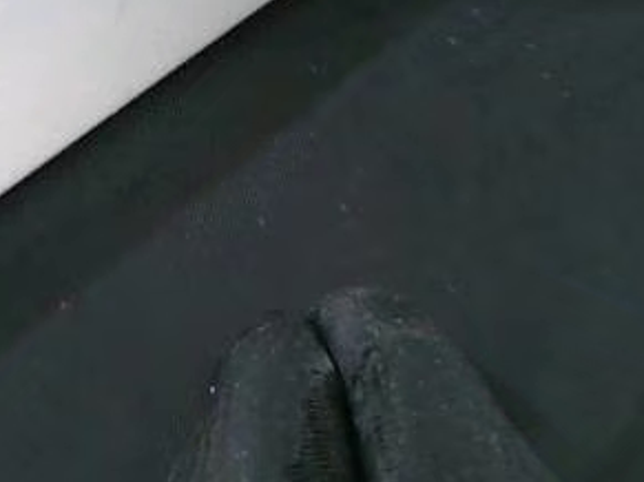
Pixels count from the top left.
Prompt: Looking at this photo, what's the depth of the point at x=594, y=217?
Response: 130 mm

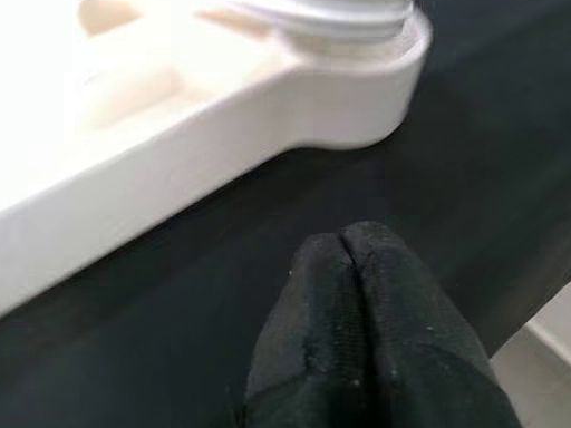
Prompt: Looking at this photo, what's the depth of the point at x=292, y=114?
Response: 168 mm

